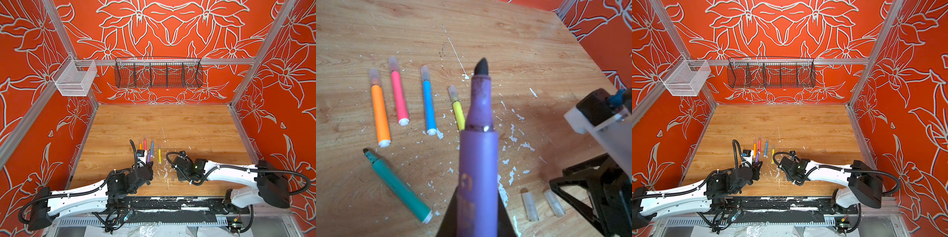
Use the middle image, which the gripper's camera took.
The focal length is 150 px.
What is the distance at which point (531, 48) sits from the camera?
0.466m

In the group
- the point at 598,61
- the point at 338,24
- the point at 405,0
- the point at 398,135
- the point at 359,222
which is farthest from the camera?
the point at 598,61

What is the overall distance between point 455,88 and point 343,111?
181 millimetres

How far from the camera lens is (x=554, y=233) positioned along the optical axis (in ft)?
0.788

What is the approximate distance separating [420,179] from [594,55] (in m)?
0.801

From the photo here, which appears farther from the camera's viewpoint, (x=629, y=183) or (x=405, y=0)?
(x=405, y=0)

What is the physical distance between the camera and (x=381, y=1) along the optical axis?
0.354 meters

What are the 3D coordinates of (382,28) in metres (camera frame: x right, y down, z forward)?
(-0.203, -0.186, 0.316)

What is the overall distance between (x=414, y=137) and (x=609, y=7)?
825 mm

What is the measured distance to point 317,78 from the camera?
0.756ft

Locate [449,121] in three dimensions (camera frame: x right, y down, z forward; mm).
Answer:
(-45, 4, 268)

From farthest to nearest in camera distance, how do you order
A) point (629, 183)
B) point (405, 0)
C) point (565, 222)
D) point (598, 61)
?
1. point (598, 61)
2. point (405, 0)
3. point (565, 222)
4. point (629, 183)

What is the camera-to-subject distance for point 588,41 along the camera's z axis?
64.4 centimetres

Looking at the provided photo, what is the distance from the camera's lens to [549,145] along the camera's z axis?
12.31 inches

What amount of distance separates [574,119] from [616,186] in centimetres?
7.1

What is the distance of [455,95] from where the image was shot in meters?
0.282

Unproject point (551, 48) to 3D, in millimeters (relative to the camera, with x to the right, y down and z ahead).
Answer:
(268, -225, 504)

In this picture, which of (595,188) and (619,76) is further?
(619,76)

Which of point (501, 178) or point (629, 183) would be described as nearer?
point (629, 183)

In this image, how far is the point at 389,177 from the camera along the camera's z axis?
195 mm

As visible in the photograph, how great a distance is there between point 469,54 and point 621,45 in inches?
23.89

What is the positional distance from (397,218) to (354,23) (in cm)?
35.7

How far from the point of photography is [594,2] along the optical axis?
0.599m
